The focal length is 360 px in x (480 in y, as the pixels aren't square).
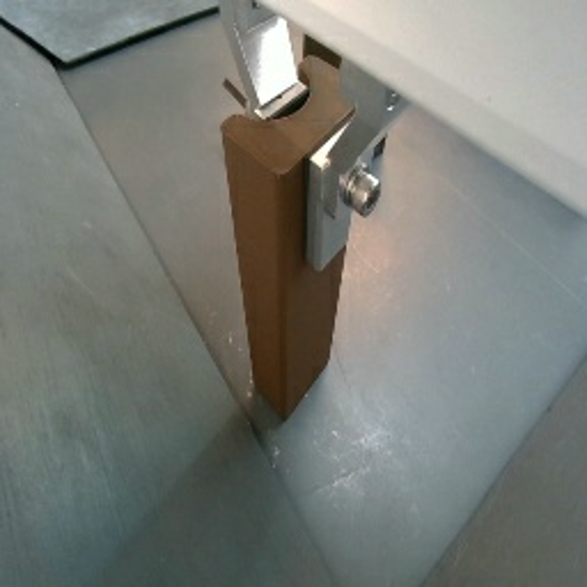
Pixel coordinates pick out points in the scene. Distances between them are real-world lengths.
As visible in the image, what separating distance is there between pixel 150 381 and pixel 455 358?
201mm

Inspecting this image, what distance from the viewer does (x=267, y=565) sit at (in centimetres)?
16.4

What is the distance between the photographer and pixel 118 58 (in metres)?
0.423

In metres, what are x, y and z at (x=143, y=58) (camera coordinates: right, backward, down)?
(-0.171, -0.423, -0.211)

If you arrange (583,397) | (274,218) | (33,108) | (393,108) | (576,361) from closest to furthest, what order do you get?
(393,108)
(274,218)
(583,397)
(576,361)
(33,108)

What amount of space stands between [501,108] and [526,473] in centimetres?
19.6

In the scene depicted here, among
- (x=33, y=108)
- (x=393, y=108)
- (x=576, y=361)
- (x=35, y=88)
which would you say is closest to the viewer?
(x=393, y=108)

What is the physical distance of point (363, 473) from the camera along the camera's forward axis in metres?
0.216

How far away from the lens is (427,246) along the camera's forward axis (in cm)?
29.8

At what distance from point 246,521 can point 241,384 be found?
0.257 ft

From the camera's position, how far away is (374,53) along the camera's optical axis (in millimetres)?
77

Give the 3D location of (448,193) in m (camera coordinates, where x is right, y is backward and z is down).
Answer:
(0.148, -0.327, -0.069)

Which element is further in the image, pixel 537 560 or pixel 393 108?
pixel 537 560

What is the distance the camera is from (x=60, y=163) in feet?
0.894

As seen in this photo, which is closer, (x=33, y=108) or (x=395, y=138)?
(x=33, y=108)

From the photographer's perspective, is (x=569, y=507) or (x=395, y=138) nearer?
(x=569, y=507)

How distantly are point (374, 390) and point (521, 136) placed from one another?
0.191m

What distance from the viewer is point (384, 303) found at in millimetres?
271

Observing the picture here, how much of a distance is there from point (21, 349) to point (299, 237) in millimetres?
126

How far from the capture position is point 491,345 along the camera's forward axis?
0.256m

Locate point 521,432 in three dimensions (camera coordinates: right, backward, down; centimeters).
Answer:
(15.1, -22.8, 6.7)

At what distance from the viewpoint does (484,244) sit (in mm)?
300

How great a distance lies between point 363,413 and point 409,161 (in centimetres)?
20.5
